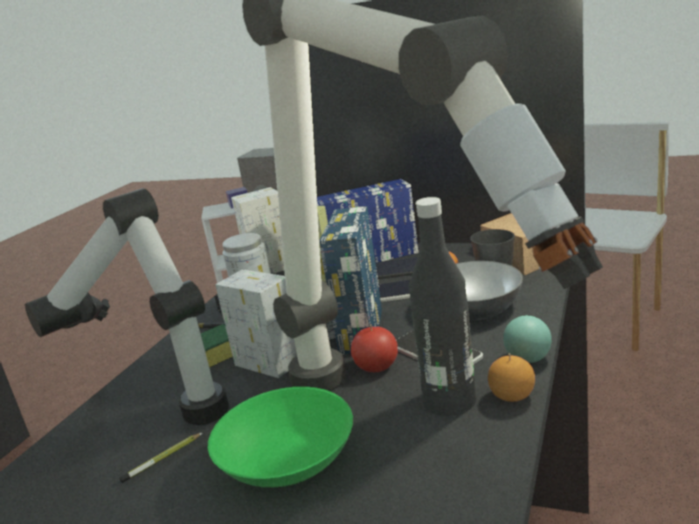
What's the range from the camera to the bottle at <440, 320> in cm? 84.8
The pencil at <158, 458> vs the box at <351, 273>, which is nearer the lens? pencil
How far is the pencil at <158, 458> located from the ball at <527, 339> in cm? 55.2
